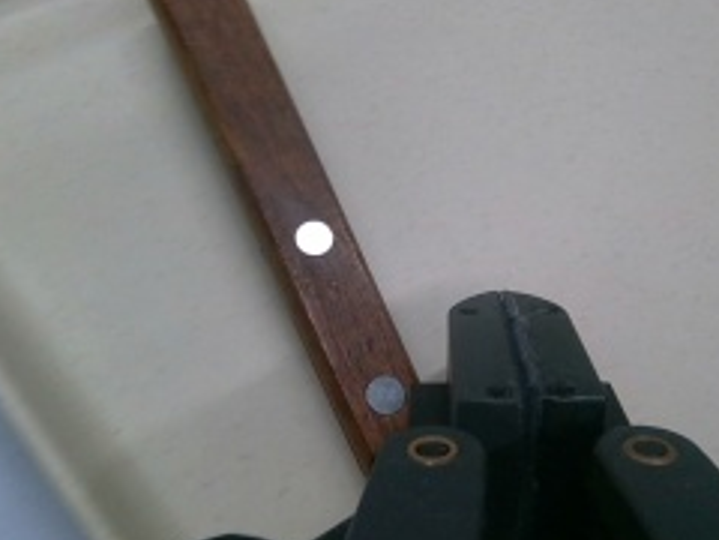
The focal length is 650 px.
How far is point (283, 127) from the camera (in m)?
0.098
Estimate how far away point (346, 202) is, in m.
0.121
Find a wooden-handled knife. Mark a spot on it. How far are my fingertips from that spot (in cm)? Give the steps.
Where the fingertips would meet: pixel (492, 350), depth ≈ 11.2 cm
Wooden-handled knife: pixel (289, 205), depth ≈ 9.5 cm
Ahead = object depth − fingertip depth = 9.5 − 11.2 = -1.7 cm
Right of the fingertips ≈ -3.1 cm
Down from the fingertips ≈ -2.2 cm
Total distance = √(ahead² + right² + down²) = √((-1.7)² + (-3.1)² + (-2.2)²) = 4.2 cm
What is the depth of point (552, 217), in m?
0.129
